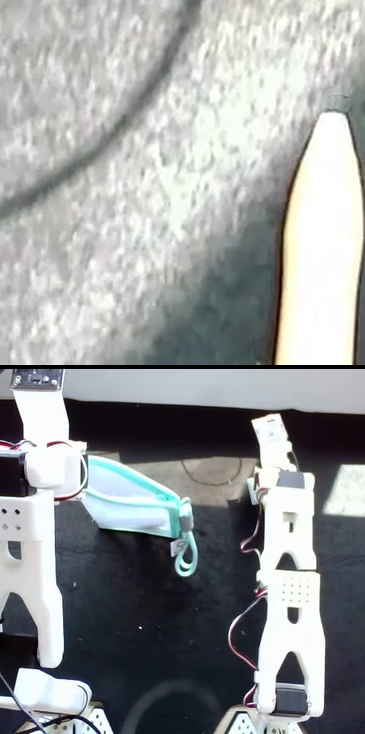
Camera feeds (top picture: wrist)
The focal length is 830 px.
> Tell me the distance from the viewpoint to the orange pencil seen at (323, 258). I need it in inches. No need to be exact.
5 in
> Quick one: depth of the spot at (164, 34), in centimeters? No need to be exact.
14 cm
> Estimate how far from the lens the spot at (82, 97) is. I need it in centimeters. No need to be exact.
14 cm
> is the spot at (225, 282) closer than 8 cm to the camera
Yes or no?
no
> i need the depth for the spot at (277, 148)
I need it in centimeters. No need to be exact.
14 cm
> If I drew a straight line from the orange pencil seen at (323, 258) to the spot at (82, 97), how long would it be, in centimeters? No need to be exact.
5 cm
